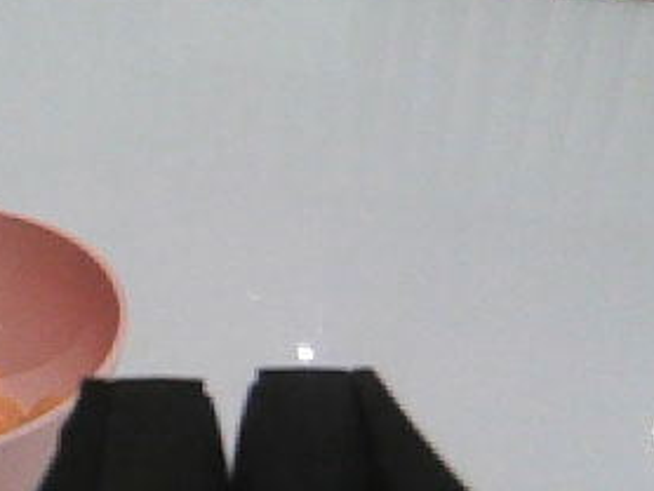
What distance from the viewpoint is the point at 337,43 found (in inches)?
29.49

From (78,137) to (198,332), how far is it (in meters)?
0.179

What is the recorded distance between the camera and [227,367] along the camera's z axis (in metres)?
0.436

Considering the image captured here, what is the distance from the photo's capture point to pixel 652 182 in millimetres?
619

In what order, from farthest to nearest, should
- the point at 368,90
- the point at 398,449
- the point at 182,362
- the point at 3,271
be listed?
the point at 368,90
the point at 182,362
the point at 3,271
the point at 398,449

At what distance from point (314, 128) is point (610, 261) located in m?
0.175

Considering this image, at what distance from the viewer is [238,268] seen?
49.6 centimetres

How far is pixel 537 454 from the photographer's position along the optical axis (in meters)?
0.417

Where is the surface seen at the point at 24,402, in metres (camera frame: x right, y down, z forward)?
(-0.101, 0.053, 0.385)

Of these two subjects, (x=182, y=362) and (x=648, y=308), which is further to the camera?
(x=648, y=308)

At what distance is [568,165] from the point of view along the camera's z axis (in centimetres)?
62.7

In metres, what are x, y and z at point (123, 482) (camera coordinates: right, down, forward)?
(-0.016, 0.019, 0.093)

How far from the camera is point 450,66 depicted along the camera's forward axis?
73.2 cm

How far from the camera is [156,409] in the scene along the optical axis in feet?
0.340

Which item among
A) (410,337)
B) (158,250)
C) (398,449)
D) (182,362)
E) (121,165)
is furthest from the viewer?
(121,165)

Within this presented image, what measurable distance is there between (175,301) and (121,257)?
39mm

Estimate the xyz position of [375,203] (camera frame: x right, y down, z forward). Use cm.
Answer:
(2.3, -2.0, 56.2)

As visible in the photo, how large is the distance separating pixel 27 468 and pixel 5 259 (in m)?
0.106

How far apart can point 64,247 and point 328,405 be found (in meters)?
0.294

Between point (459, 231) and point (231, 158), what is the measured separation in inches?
4.77

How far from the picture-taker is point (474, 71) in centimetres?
73.3

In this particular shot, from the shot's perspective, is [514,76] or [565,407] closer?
[565,407]

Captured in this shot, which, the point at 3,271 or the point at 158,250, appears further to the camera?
the point at 158,250
